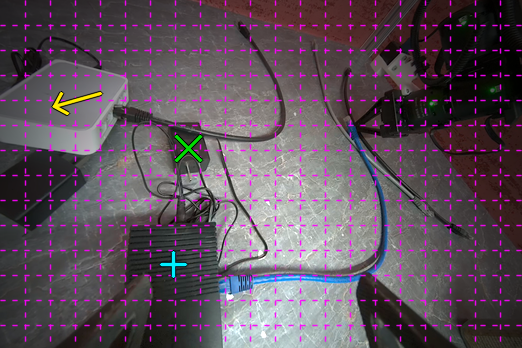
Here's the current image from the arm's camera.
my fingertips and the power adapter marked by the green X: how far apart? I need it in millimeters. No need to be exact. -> 162 millimetres.
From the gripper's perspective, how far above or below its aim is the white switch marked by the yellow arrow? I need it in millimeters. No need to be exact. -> Up 51 millimetres.
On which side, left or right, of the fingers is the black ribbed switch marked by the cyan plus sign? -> Left.
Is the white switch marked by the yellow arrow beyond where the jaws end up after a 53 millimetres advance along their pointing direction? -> Yes.
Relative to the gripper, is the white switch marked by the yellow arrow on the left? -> Yes.
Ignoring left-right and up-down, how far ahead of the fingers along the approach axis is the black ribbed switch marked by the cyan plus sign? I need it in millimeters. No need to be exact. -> 50 millimetres.
